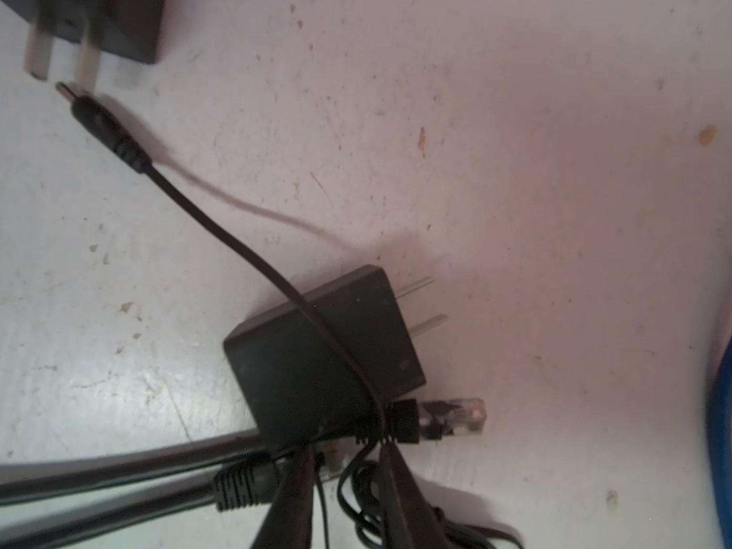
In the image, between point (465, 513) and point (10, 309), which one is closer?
point (10, 309)

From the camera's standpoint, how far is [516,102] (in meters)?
0.119

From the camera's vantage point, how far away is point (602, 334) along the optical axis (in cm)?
13.1

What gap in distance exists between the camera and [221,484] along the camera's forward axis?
0.104 m

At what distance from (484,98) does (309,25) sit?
6.4 centimetres

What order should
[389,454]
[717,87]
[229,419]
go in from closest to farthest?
1. [389,454]
2. [229,419]
3. [717,87]

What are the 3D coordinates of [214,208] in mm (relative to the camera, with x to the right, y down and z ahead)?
(-50, -20, 104)

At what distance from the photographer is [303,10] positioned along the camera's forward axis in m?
0.105

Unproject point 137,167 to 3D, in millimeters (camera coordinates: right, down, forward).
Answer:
(-72, -32, 97)

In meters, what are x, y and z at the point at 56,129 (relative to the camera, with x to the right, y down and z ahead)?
(-0.097, -0.043, 0.094)

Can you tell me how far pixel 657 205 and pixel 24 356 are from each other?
0.748 feet

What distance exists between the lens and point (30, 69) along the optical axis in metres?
0.085

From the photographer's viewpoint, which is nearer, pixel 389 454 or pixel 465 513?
pixel 389 454

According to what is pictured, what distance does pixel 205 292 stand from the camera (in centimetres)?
10.5

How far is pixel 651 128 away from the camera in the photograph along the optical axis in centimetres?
12.8

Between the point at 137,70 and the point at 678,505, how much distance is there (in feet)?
0.828

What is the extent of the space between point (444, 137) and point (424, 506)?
102mm

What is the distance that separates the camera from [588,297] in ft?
0.424

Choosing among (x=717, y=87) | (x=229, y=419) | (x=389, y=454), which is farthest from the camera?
(x=717, y=87)

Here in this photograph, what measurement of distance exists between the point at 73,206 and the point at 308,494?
107 mm

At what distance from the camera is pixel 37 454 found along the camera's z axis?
10.0cm

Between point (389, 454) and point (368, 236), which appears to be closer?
point (389, 454)

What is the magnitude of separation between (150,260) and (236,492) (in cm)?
7.8
